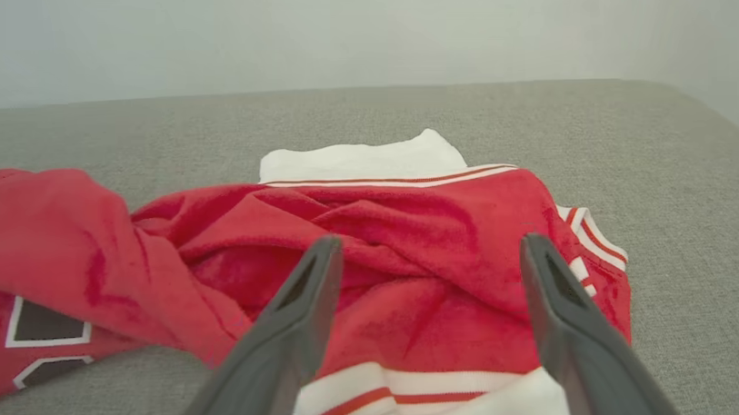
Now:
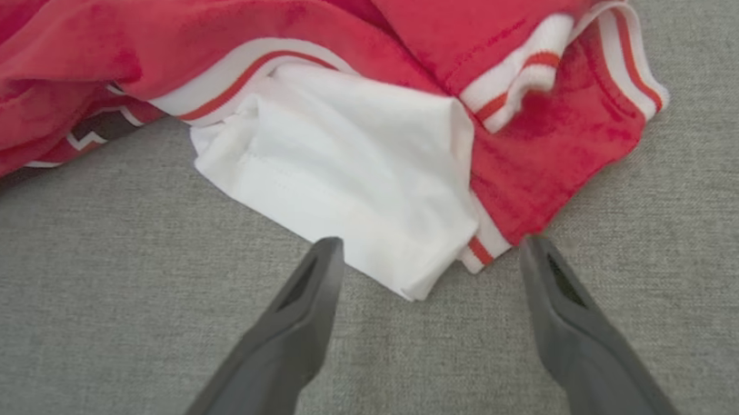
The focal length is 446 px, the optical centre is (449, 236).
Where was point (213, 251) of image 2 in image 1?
out of view
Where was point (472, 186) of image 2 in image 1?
hidden
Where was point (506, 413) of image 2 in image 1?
out of view
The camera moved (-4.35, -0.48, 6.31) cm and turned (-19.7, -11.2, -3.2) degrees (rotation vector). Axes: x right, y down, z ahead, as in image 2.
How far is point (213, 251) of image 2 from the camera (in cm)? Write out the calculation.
Same point in image 1: out of view, so can't triangulate
Estimated depth ≈ 15.5 cm
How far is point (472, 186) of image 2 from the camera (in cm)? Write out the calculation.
Same point in image 1: hidden, so can't triangulate
Estimated depth ≈ 13.7 cm
